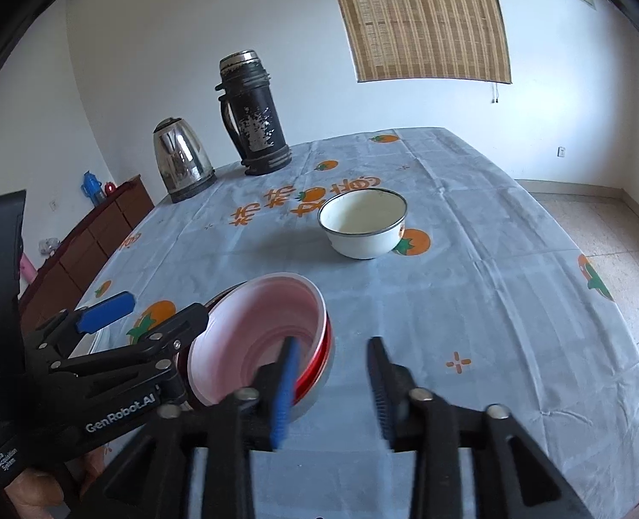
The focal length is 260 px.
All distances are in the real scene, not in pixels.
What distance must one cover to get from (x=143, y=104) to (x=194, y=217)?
6.867ft

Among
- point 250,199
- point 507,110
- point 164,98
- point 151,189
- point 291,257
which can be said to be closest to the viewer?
point 291,257

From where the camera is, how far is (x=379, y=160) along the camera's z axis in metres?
0.545

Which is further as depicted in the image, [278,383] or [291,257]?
[291,257]

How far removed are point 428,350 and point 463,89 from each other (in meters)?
1.993

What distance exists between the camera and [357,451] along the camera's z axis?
5.92 inches

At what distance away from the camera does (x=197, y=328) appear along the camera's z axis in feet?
0.461

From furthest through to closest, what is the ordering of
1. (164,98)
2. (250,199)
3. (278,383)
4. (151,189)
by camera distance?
(151,189) > (164,98) > (250,199) > (278,383)

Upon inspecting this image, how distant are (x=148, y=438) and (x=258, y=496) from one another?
150 mm

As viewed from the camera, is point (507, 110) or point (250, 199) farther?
point (507, 110)

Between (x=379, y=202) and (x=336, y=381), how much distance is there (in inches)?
9.00

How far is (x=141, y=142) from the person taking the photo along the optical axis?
1.855m

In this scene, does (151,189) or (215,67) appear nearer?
(215,67)

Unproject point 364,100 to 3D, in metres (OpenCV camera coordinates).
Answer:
(0.303, -1.125, 1.579)

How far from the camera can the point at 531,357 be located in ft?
0.525

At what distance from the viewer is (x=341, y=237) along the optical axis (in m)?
0.272

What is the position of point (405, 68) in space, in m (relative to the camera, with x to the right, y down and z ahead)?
(0.571, -1.341, 1.395)

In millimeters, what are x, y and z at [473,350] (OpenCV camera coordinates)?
(131, 76, 186)

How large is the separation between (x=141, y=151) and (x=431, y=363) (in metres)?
2.739

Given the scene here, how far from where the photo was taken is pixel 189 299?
32.6 cm

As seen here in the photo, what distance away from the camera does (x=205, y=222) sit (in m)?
0.506

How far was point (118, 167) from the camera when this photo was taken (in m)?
2.025

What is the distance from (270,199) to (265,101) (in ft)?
0.895
